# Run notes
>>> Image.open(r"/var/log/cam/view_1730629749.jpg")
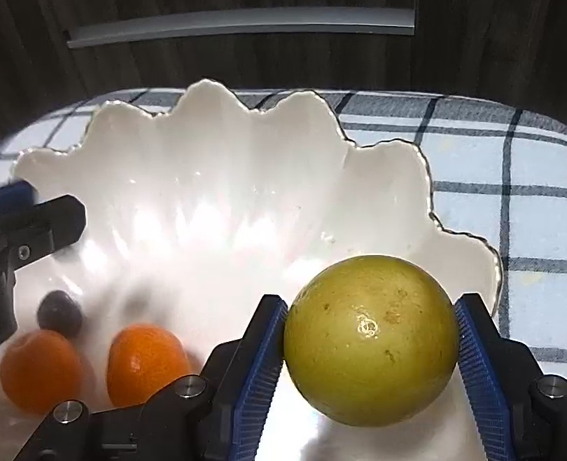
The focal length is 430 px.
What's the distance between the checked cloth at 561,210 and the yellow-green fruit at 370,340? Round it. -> 0.20 m
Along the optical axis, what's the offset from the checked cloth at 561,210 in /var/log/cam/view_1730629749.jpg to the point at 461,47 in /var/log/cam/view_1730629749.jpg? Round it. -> 0.29 m
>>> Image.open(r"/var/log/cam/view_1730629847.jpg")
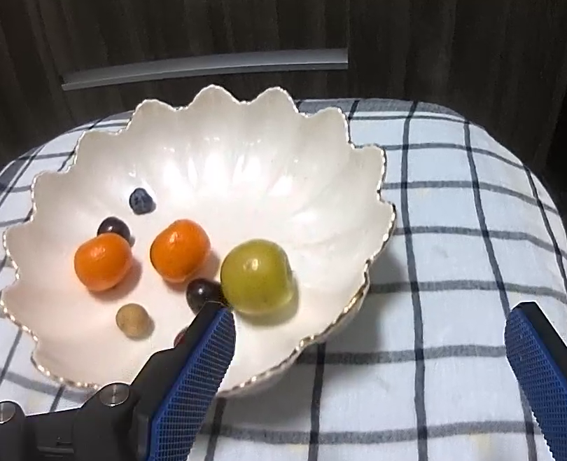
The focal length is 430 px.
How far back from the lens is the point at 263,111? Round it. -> 0.37 m
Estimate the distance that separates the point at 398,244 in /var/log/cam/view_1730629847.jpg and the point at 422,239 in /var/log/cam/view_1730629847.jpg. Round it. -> 0.02 m
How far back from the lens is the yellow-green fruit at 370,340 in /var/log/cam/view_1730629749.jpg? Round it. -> 0.09 m
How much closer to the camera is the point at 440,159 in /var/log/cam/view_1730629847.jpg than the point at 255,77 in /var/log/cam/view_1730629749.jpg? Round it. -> 0.26 m
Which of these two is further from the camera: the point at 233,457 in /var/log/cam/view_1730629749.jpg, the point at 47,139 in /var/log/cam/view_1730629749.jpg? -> the point at 47,139 in /var/log/cam/view_1730629749.jpg
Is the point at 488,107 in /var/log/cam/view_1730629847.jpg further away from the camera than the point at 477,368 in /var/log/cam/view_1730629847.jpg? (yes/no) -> yes
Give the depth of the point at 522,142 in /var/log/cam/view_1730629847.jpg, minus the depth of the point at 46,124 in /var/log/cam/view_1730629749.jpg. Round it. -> 0.40 m
